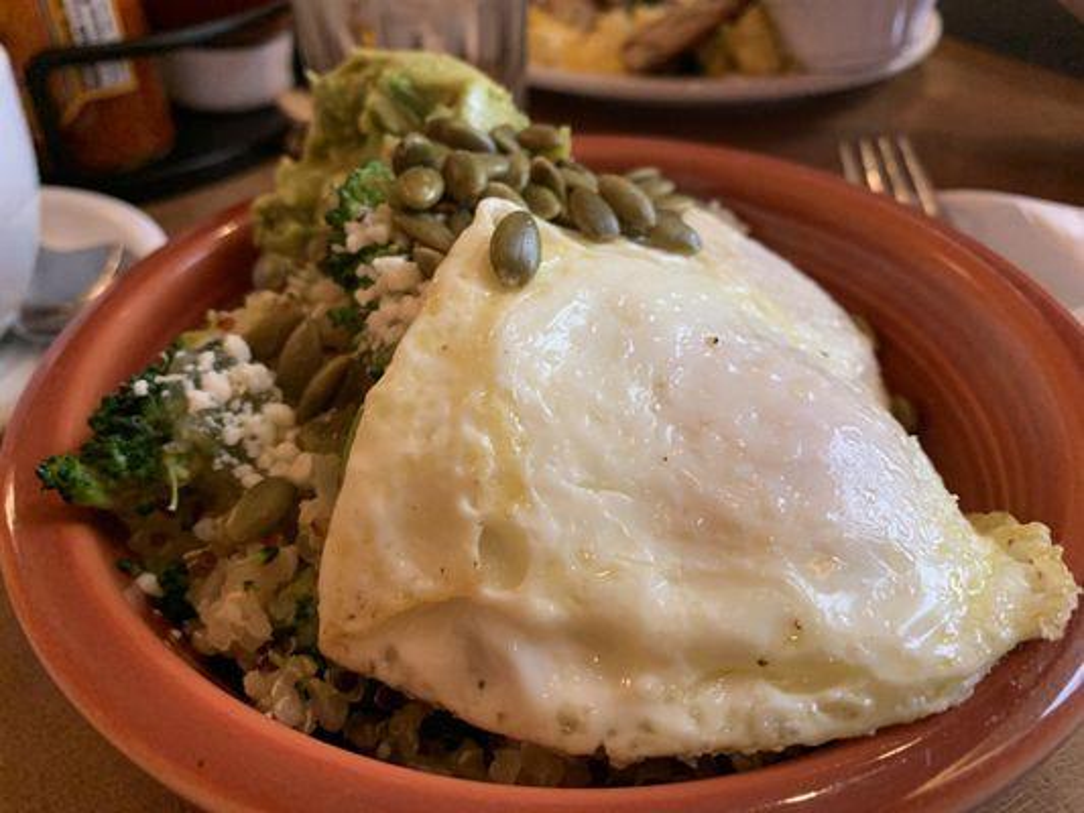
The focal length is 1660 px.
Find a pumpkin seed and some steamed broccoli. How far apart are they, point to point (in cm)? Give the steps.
Pumpkin seed: pixel (299, 358), depth ≈ 30.6 cm
Steamed broccoli: pixel (125, 450), depth ≈ 28.7 cm
Difference in the image plane ≈ 3.2 cm
Depth difference = 30.6 - 28.7 = 1.9 cm
Total distance = sqrt(difference in the image plane^2 + depth difference^2) = sqrt(3.2^2 + 1.9^2) = 3.7 cm
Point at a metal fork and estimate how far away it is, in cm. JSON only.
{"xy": [889, 171], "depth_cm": 42.6}
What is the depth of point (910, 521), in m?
0.263
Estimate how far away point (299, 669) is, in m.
0.272
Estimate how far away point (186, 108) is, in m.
0.483
